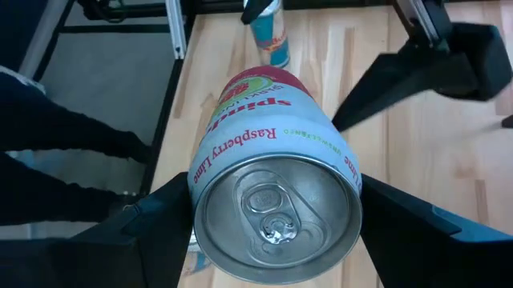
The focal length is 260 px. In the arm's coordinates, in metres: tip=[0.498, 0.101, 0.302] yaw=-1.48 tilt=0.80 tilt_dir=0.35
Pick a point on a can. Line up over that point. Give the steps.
Can: at (275, 177)
Where the gripper would land: (280, 187)
Gap right in the picture ≈ 0.002 m
Gap up in the picture ≈ -0.001 m
Picture right, in the arm's axes = (cos(yaw), sin(yaw)) = (cos(-1.48), sin(-1.48)) = (0.091, -0.996)
Picture up, in the arm's axes = (-sin(yaw), cos(yaw)) = (0.996, 0.091)
Move = gap right × picture right + gap up × picture up = 0.002 × (0.091, -0.996) + (-0.001) × (0.996, 0.091) = (-0.001, -0.002) m
New position = tip + move = (0.498, 0.101) + (-0.001, -0.002) = (0.497, 0.099) m
Distance to move = √((-0.001)² + (-0.002)²) = 0.002 m
Lined up to begin with (within 0.02 m)? 0.002 < 0.02, so yes
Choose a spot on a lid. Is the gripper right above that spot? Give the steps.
Lid: at (278, 216)
Where the gripper would land: (280, 187)
Gap right in the picture ≈ 0.001 m
Gap up in the picture ≈ -0.013 m
Picture right, in the arm's axes = (cos(yaw), sin(yaw)) = (cos(-1.48), sin(-1.48)) = (0.091, -0.996)
Picture up, in the arm's axes = (-sin(yaw), cos(yaw)) = (0.996, 0.091)
Move = gap right × picture right + gap up × picture up = 0.001 × (0.091, -0.996) + (-0.013) × (0.996, 0.091) = (-0.013, -0.002) m
New position = tip + move = (0.498, 0.101) + (-0.013, -0.002) = (0.485, 0.099) m
Distance to move = √((-0.013)² + (-0.002)²) = 0.013 m
Lined up (within 0.02 m)? 0.013 < 0.02, so yes
